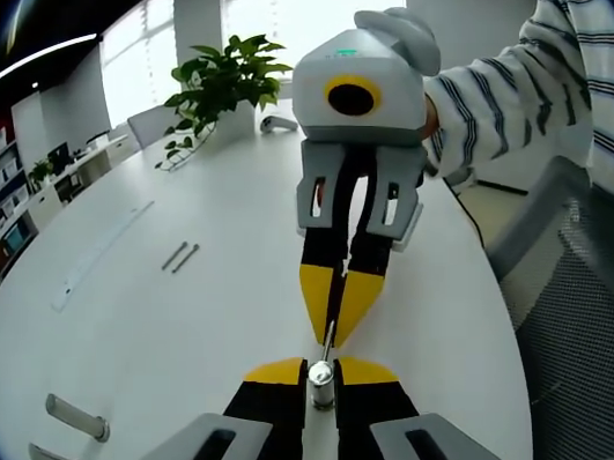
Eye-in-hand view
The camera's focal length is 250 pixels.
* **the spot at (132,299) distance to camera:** 8.9 inches
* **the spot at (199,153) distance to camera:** 26.3 inches
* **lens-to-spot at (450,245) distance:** 10.5 inches
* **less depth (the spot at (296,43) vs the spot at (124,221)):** the spot at (124,221)
